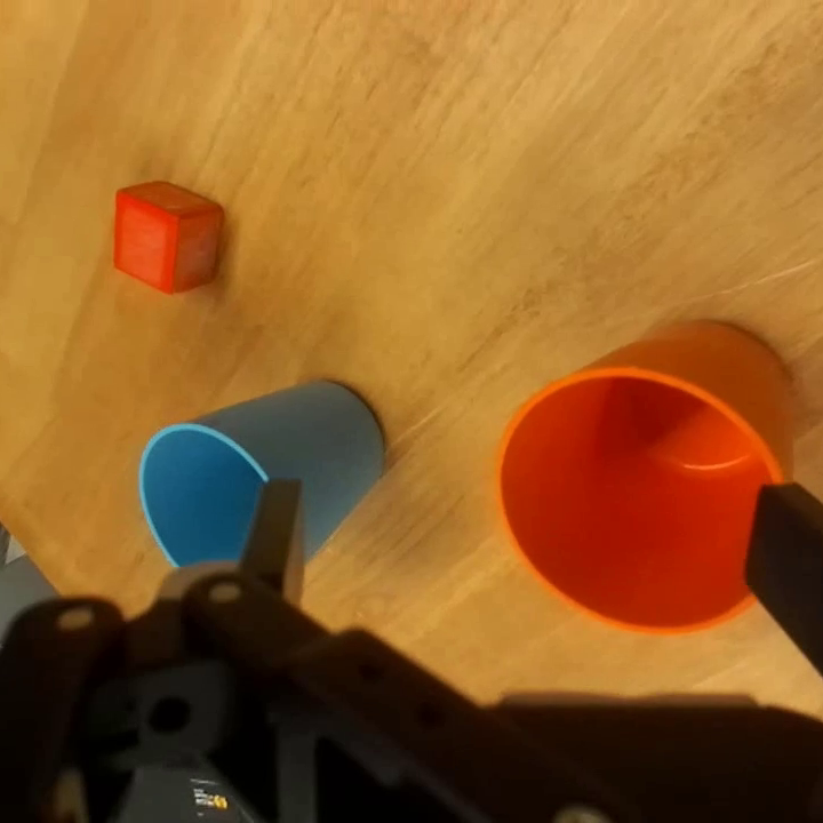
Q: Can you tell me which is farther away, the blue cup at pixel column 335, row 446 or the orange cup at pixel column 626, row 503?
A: blue cup
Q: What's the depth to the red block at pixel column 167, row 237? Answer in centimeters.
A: 35.3
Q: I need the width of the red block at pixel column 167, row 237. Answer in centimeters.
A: 4.7
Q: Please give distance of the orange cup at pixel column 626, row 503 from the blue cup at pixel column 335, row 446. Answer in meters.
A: 0.114
